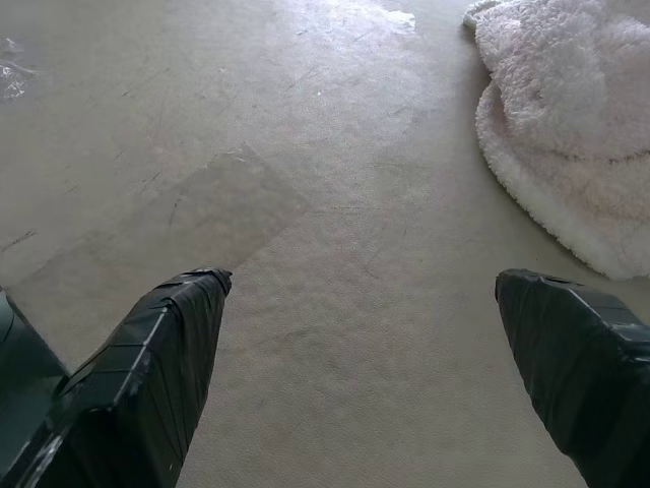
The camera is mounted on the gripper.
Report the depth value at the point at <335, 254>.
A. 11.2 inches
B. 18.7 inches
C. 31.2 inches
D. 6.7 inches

D

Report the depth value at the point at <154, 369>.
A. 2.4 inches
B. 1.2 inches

A

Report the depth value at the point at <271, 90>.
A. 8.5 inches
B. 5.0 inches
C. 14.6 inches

A

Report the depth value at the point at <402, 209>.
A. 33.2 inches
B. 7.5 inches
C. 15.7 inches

B

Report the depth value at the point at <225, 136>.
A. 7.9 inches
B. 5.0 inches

A

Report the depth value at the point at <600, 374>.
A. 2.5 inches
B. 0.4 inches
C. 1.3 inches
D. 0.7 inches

A

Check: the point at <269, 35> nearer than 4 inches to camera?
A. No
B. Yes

A

